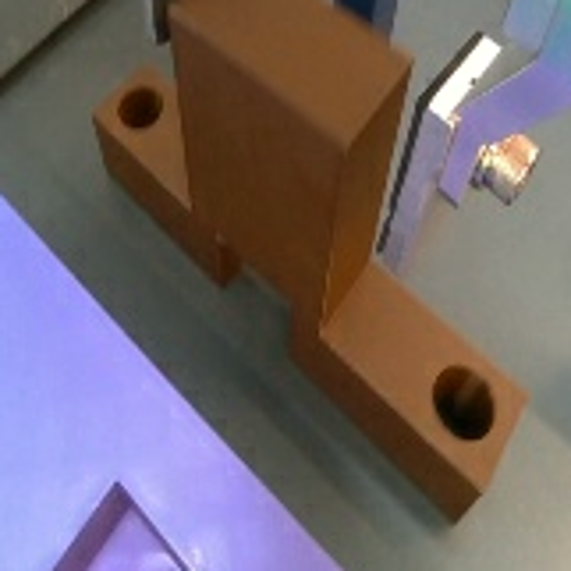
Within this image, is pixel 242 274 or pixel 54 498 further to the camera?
pixel 242 274

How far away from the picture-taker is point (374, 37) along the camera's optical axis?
14.3 centimetres

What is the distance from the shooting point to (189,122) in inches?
6.69

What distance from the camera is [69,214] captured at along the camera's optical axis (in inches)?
9.45

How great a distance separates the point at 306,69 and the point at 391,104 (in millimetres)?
23

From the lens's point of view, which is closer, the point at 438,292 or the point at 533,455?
the point at 533,455

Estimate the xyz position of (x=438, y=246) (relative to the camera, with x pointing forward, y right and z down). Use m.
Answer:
(0.240, 0.064, -0.013)

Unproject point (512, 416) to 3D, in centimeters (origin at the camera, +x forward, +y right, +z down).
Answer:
(18.0, 7.0, 3.0)

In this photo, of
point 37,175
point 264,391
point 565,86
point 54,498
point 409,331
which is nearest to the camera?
point 565,86

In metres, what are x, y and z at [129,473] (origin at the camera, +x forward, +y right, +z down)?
(0.144, -0.040, 0.036)

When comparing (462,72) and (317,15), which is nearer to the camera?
(462,72)

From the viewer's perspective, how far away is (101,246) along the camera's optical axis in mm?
234

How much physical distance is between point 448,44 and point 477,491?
18.6 cm

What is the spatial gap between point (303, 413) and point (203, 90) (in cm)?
9.9

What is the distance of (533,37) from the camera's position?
0.332ft

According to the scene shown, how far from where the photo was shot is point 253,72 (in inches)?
5.39

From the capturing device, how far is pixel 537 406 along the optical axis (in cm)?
21.4

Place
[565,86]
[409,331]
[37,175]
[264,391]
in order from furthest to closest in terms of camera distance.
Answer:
[37,175] → [264,391] → [409,331] → [565,86]

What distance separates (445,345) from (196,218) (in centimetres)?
9.3

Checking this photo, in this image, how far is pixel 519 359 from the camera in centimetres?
22.1

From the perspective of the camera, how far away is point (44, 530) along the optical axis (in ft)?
0.451

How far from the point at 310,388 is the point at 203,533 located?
0.268 feet

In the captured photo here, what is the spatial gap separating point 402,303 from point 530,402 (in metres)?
0.061
